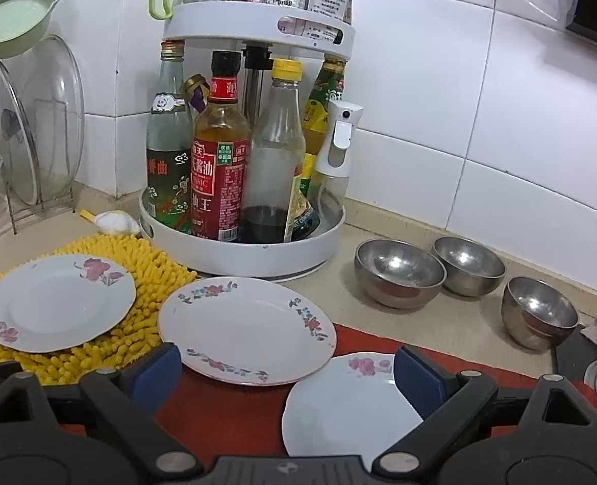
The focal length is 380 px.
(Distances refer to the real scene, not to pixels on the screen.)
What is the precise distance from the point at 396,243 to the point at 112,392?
18.18 inches

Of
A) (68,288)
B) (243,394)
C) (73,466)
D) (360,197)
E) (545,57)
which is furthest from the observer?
(360,197)

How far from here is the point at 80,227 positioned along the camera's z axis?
0.519 m

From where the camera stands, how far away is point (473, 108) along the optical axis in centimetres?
51.1

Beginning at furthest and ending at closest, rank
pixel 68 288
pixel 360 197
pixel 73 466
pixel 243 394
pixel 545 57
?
pixel 360 197 → pixel 545 57 → pixel 68 288 → pixel 243 394 → pixel 73 466

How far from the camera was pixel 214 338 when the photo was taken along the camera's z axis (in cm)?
34.5

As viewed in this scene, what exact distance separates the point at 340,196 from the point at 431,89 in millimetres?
226

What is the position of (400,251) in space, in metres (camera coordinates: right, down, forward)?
(0.136, 0.012, 0.494)

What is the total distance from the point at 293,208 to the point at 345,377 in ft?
0.647

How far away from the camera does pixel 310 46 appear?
36.4 centimetres

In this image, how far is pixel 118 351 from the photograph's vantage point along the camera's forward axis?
0.298m

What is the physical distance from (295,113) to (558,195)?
1.388ft

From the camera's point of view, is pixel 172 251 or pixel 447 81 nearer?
pixel 172 251

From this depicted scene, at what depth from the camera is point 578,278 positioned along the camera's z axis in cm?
50.6

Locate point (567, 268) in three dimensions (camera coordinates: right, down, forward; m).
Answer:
(0.444, 0.037, 0.512)

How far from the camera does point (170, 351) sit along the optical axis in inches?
4.64

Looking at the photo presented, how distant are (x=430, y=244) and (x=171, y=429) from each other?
0.490 m

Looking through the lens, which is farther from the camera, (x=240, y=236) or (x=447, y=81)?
(x=447, y=81)

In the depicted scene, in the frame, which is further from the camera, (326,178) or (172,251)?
(326,178)

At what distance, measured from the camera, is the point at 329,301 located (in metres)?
0.447

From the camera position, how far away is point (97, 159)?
0.528 metres

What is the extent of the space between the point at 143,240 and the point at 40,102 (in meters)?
0.296

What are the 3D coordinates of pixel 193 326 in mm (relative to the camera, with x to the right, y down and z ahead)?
(-101, 80, 348)
